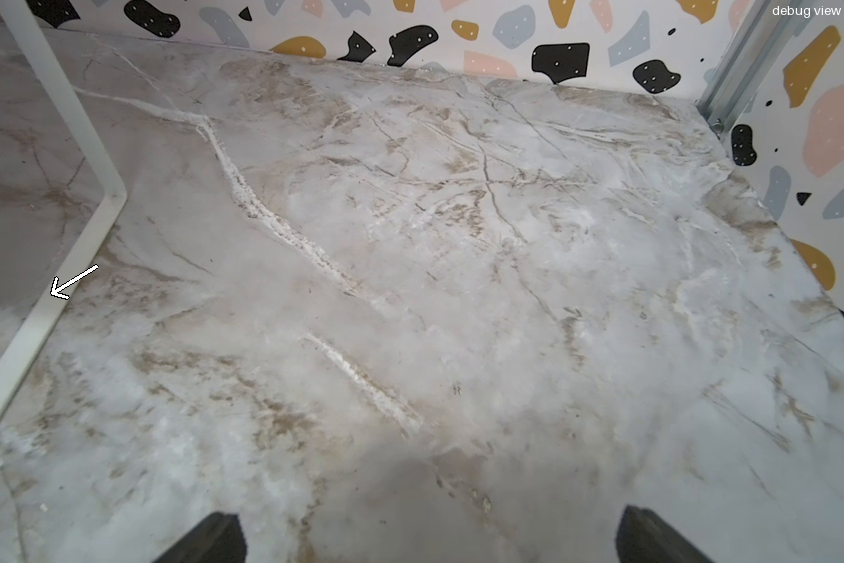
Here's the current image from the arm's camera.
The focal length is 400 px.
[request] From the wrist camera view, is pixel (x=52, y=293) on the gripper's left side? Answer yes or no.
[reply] Yes
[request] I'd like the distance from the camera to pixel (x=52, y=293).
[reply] About 19.1 cm
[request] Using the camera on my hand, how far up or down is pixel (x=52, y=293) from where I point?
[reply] 0.5 cm up
